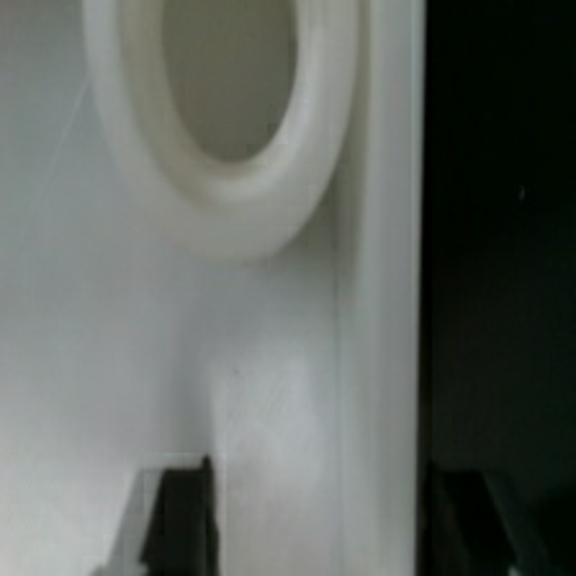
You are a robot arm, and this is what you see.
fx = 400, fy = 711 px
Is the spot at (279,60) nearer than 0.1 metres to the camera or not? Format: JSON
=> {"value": true}
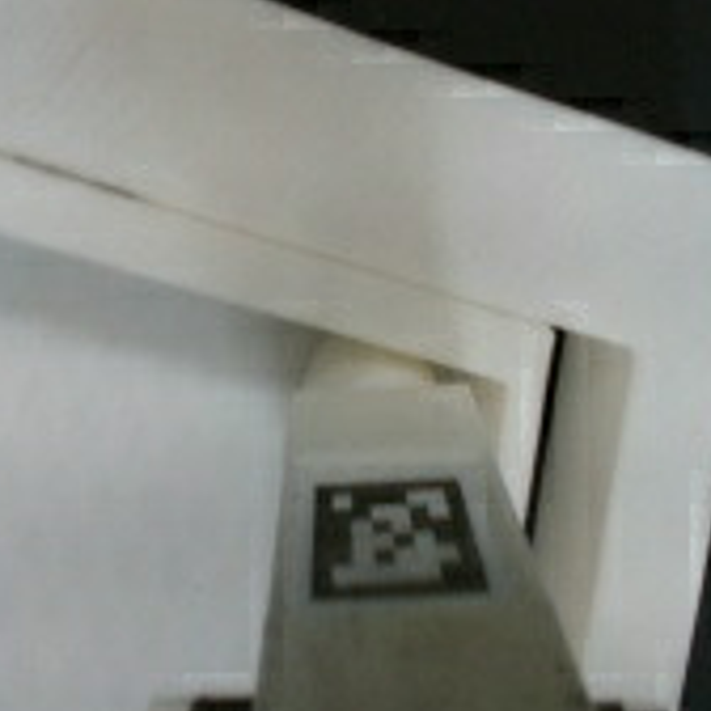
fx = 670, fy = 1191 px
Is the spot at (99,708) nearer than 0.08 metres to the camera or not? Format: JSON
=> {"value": false}
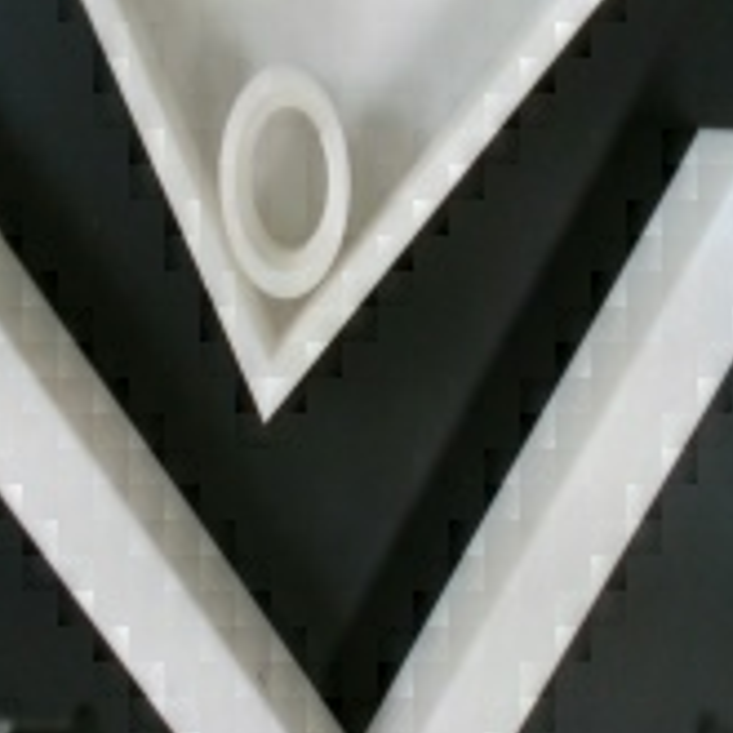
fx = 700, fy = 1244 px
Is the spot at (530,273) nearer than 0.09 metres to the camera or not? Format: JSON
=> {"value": false}
